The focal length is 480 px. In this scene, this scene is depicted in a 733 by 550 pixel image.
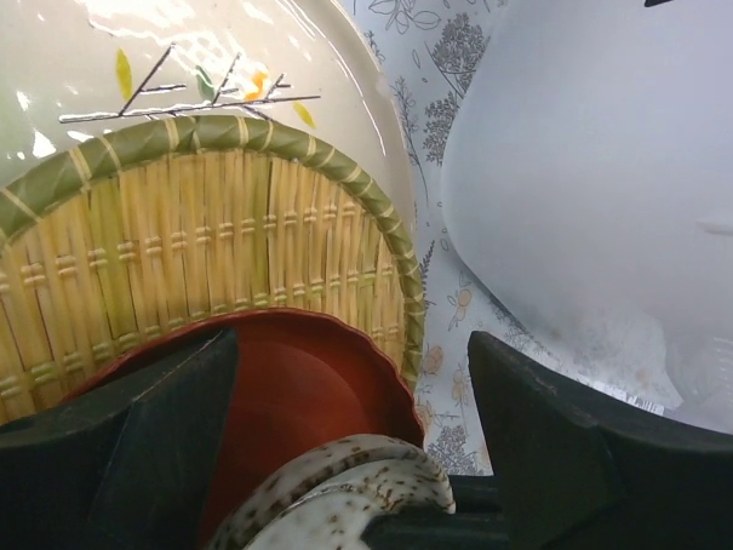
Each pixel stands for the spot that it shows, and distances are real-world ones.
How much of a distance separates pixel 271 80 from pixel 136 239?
0.262 ft

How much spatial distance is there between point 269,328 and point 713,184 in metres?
0.150

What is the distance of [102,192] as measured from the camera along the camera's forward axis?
4.79 inches

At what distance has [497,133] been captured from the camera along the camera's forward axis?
0.227 meters

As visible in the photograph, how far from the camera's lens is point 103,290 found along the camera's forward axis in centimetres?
12.7

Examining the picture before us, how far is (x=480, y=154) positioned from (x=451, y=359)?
12.7cm

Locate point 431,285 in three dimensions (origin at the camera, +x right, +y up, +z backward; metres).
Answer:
(0.037, -0.006, -0.269)

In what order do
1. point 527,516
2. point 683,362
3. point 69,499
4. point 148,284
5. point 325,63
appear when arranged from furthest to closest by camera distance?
point 683,362 → point 325,63 → point 148,284 → point 527,516 → point 69,499

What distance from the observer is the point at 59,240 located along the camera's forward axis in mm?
117

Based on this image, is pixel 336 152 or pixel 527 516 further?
pixel 336 152

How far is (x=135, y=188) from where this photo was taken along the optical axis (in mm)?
127

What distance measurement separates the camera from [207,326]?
145mm

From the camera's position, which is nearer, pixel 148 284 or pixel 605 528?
pixel 605 528

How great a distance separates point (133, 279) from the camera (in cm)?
13.3

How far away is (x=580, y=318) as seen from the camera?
0.771 ft

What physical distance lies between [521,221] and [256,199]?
0.404ft

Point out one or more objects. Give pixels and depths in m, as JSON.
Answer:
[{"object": "leaf-sprig plate", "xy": [158, 50], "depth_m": 0.145}]

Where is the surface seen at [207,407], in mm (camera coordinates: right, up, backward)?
(-41, -34, -120)
